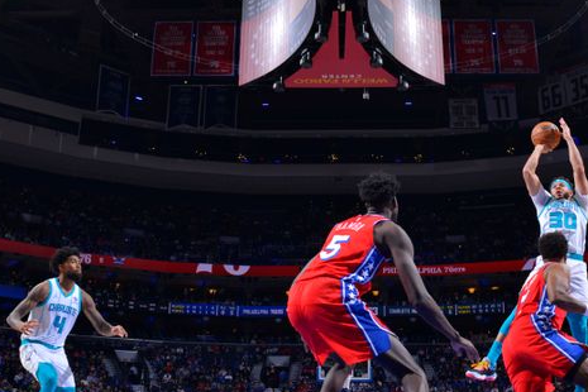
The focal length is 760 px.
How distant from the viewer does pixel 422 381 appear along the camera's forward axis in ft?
15.9

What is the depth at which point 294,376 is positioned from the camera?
3428cm

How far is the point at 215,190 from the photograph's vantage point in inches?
1576

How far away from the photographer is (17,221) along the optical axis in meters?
34.7

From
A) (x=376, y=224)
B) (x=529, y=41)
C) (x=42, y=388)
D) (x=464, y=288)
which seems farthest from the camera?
(x=464, y=288)

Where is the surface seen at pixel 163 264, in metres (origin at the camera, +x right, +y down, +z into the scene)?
(-5.96, 3.14, 35.40)

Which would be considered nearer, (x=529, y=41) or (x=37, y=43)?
(x=529, y=41)

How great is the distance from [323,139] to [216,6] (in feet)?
44.5

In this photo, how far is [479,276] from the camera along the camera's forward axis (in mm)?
37593

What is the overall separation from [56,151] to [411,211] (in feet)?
58.9

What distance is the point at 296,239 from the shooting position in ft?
126

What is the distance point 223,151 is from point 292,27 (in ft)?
80.2

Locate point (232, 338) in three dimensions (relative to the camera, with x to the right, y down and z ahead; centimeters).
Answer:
(-310, 716, 3903)

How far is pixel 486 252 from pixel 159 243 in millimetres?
15726

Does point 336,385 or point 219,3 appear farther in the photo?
point 219,3

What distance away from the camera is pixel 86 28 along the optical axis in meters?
30.6

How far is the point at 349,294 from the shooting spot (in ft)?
16.1

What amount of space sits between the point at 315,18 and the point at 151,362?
79.3 feet

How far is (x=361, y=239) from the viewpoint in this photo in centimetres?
500

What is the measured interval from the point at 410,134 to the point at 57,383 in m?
32.1

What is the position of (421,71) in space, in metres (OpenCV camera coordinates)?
(2.43, -2.36, 14.16)

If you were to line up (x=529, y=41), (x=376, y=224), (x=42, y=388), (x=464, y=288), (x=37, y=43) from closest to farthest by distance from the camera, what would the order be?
(x=376, y=224), (x=42, y=388), (x=529, y=41), (x=37, y=43), (x=464, y=288)
